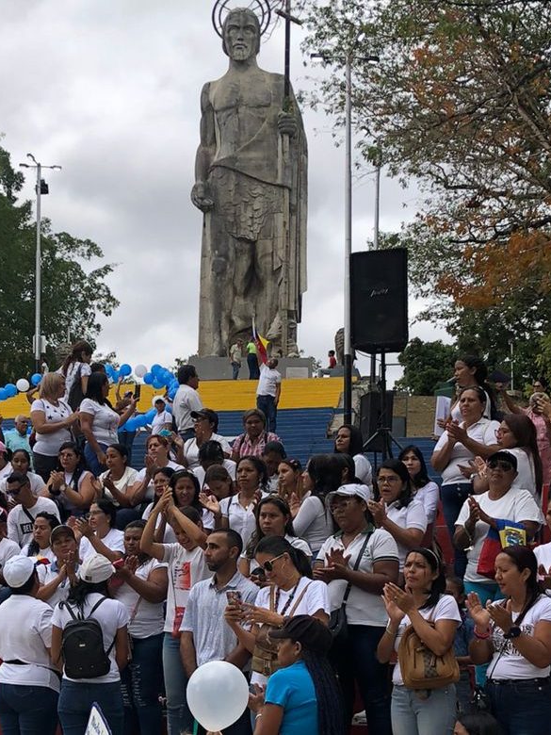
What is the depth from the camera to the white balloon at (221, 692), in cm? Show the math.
Edges: (217, 660), (217, 731)
Actual span parallel to the image plane ≈ 32.9 cm
Span in pixels = 731 − 660 = 71 px
Focal length ≈ 1490 px
Distance from the camera = focal length × actual span / span in pixels = 1490 × 32.9 / 71 = 690.4 cm
